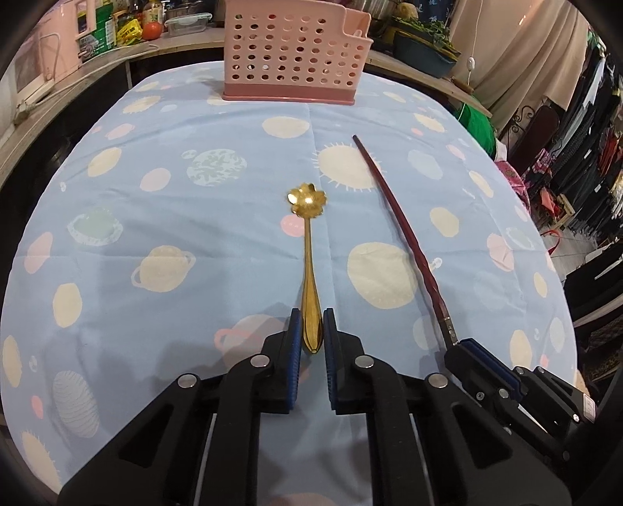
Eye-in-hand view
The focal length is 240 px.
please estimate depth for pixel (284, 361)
0.084m
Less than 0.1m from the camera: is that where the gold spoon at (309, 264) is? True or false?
False
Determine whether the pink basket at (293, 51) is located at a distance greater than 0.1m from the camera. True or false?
True
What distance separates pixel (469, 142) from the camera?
0.336m
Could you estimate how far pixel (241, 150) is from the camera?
0.198m
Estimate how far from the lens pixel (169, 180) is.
0.167m
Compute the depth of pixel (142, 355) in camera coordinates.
0.102m
